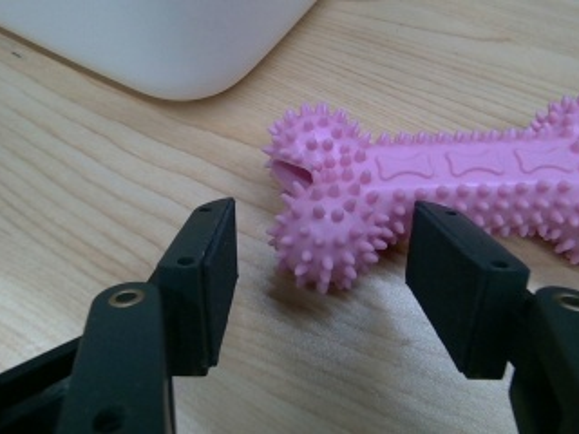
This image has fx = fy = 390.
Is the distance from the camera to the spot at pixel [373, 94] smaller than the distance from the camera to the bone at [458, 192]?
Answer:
no
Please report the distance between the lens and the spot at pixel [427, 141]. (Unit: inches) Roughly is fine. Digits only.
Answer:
4
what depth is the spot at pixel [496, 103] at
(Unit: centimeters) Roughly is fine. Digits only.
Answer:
16
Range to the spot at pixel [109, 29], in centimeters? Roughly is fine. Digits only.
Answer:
12
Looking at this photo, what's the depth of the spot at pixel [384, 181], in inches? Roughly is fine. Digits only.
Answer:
4
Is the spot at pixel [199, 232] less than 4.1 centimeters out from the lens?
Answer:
no
